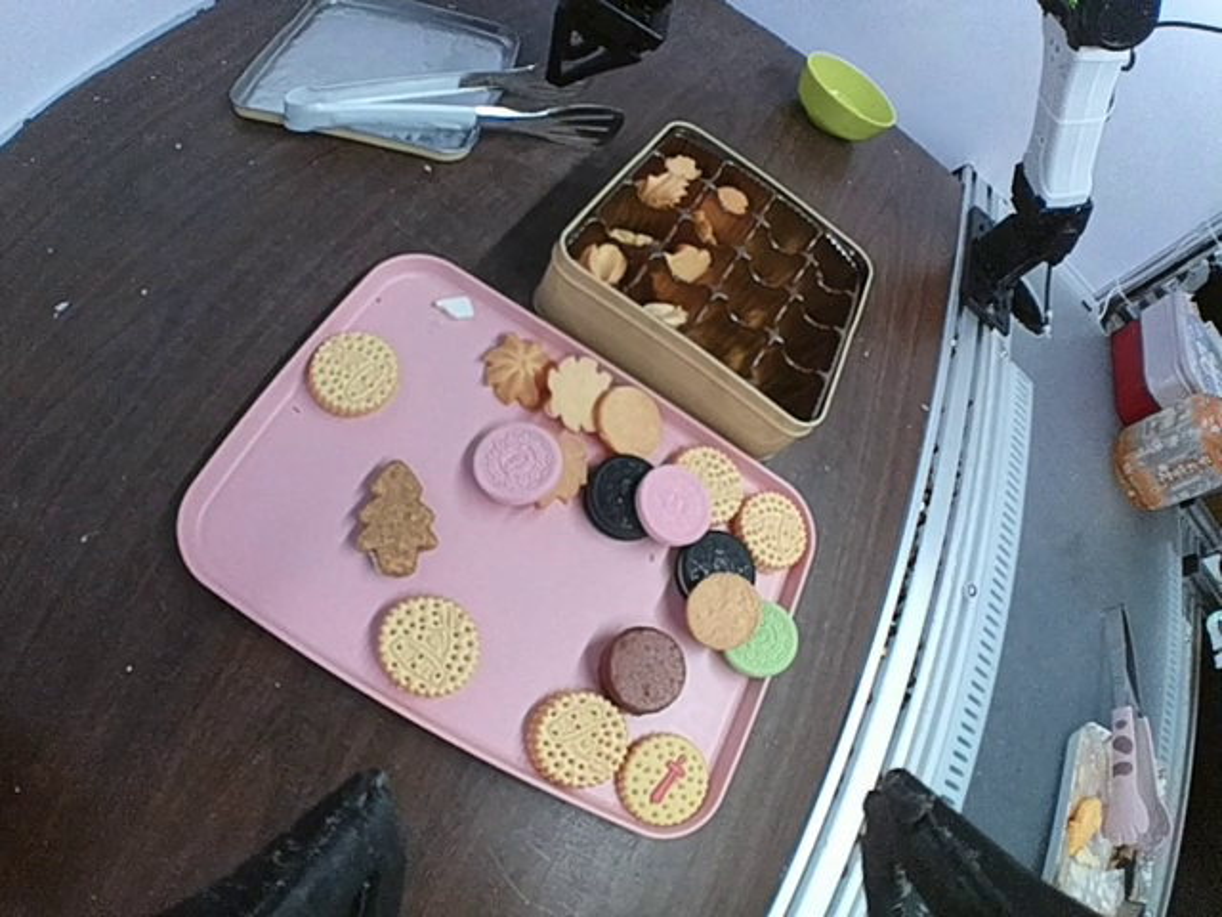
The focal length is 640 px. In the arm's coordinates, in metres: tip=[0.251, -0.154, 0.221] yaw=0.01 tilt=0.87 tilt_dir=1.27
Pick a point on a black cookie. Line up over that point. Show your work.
Black cookie: at (613, 486)
Spot straight below the gripper: (480, 753)
Gap right in the image: about 0.061 m
Gap up in the image: about 0.138 m
Image right, in the arm's axes = (cos(yaw), sin(yaw)) = (cos(0.01), sin(0.01)) = (1.000, 0.010)
Image up, in the arm's axes = (-sin(yaw), cos(yaw)) = (-0.010, 1.000)
Move = gap right * image right + gap up * image up = 0.061 * (1.000, 0.010) + 0.138 * (-0.010, 1.000) = (0.060, 0.139) m
Goal = tip + move = (0.251, -0.154) + (0.060, 0.139) = (0.311, -0.015) m
Distance to move = sqrt(0.060^2 + 0.139^2) = 0.151 m
Lined up to begin with (within 0.02 m)? 0.151 >= 0.02, so no
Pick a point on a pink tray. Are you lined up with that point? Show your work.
Pink tray: at (548, 587)
Spot straight below the gripper: (480, 753)
Gap right in the image: about 0.032 m
Gap up in the image: about 0.084 m
Image right, in the arm's axes = (cos(yaw), sin(yaw)) = (cos(0.01), sin(0.01)) = (1.000, 0.010)
Image up, in the arm's axes = (-sin(yaw), cos(yaw)) = (-0.010, 1.000)
Move = gap right * image right + gap up * image up = 0.032 * (1.000, 0.010) + 0.084 * (-0.010, 1.000) = (0.031, 0.084) m
Goal = tip + move = (0.251, -0.154) + (0.031, 0.084) = (0.282, -0.070) m
Distance to move = sqrt(0.031^2 + 0.084^2) = 0.090 m
Lined up (within 0.02 m)? 0.090 >= 0.02, so no
